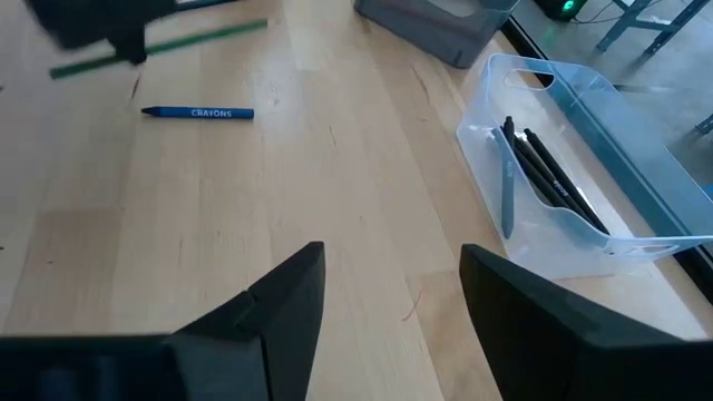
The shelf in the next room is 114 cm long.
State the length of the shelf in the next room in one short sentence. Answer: The shelf is 114 cm long.
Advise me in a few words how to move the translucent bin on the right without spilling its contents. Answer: Lift by both ends, keeping it level.
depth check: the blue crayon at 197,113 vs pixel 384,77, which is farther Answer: Probably pixel 384,77.
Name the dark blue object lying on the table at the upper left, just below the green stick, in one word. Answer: Crayon
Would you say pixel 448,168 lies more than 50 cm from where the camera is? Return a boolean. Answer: False
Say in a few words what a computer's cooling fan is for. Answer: Keeping its parts from overheating.
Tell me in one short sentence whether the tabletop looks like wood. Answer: Yes, the tabletop looks like wood.
